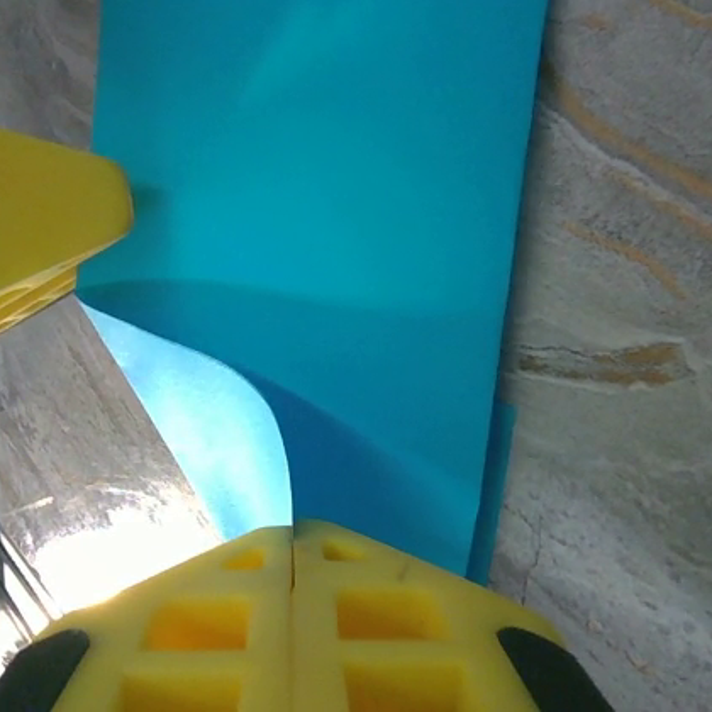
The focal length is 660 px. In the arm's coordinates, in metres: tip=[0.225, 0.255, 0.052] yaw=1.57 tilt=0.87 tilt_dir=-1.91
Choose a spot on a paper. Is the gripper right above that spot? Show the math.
Paper: at (317, 119)
Where the gripper would land: (439, 481)
Offset right in the picture: about -0.026 m
Offset up in the picture: about 0.063 m
Picture right, in the arm's axes = (cos(yaw), sin(yaw)) = (cos(1.57), sin(1.57)) = (0.001, 1.000)
Picture up, in the arm's axes = (-sin(yaw), cos(yaw)) = (-1.000, 0.001)
Move = offset right * picture right + offset up * picture up = -0.026 * (0.001, 1.000) + 0.063 * (-1.000, 0.001) = (-0.063, -0.026) m
Target = tip + move = (0.225, 0.255) + (-0.063, -0.026) = (0.162, 0.229) m
Distance to move = sqrt((-0.063)^2 + (-0.026)^2) = 0.068 m
Lined up (within 0.02 m)? 0.068 >= 0.02, so no
